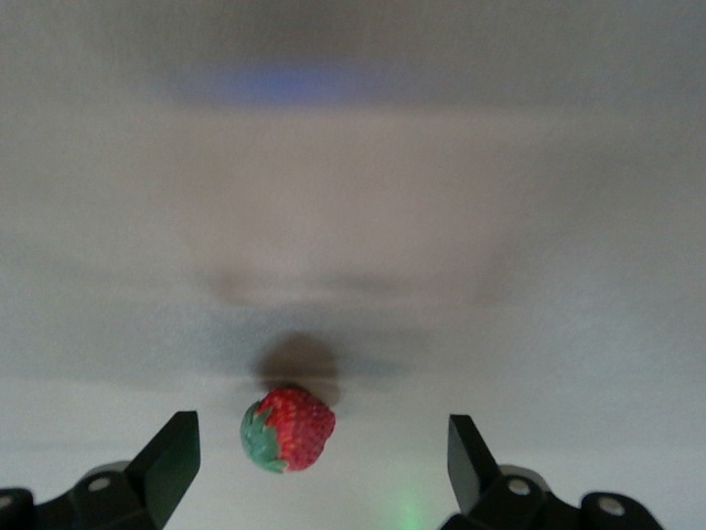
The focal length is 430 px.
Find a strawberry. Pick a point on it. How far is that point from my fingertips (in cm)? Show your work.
Where the fingertips would meet: pixel (327, 422), depth ≈ 16.4 cm
Strawberry: pixel (285, 427), depth ≈ 16.2 cm
Ahead = object depth - fingertip depth = 16.2 - 16.4 = -0.2 cm
Right of the fingertips ≈ -1.6 cm
Down from the fingertips ≈ 0.2 cm
Straight-line distance = √(ahead² + right² + down²) = √((-0.2)² + (-1.6)² + 0.2²) = 1.6 cm
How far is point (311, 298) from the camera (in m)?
0.14
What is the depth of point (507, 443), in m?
0.21
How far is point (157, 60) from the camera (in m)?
0.10
